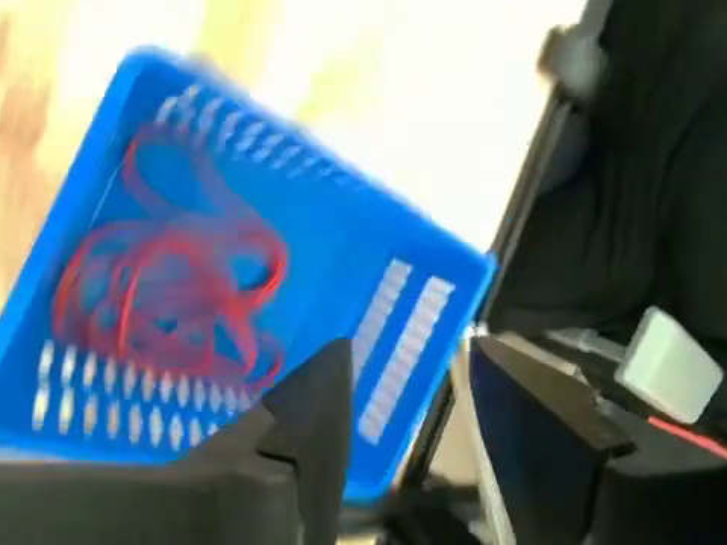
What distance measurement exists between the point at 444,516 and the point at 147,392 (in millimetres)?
170

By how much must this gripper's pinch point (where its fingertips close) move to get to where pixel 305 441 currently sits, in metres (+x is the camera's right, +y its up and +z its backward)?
(-0.018, -0.002, 0.047)

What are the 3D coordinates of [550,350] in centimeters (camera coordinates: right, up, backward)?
(31.0, -12.9, -81.0)

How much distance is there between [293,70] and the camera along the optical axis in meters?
0.20

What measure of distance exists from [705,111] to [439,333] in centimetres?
59.2

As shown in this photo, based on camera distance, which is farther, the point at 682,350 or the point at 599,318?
the point at 599,318

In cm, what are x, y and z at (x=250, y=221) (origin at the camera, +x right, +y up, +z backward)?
(-4.6, 2.1, -20.3)

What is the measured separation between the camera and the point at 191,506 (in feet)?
0.11

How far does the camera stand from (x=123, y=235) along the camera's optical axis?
7.03 inches

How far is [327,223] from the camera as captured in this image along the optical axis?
0.22 meters

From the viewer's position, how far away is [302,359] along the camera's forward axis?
0.23 metres

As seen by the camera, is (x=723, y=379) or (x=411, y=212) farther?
(x=723, y=379)

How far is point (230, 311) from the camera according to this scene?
0.685 feet

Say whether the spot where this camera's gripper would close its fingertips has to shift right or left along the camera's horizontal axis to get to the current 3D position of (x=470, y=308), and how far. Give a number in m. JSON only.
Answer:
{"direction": "right", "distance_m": 0.034}

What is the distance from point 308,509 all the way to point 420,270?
0.16 metres

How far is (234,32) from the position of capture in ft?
0.59

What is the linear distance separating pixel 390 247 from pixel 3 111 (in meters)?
0.16

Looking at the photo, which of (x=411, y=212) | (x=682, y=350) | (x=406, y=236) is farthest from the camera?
(x=682, y=350)

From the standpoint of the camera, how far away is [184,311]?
0.648 feet

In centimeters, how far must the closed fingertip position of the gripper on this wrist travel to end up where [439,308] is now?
10.5

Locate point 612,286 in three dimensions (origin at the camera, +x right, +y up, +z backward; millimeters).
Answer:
(334, -19, -656)

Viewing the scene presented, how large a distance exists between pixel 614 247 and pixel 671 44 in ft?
0.85

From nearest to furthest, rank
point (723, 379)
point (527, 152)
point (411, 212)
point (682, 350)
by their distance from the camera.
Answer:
point (411, 212) → point (527, 152) → point (682, 350) → point (723, 379)

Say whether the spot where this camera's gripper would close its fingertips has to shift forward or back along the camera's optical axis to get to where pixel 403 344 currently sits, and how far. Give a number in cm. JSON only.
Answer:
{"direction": "forward", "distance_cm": 11.1}

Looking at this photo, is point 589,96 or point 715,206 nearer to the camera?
point 589,96

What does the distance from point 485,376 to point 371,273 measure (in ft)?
0.49

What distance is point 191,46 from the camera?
0.568 feet
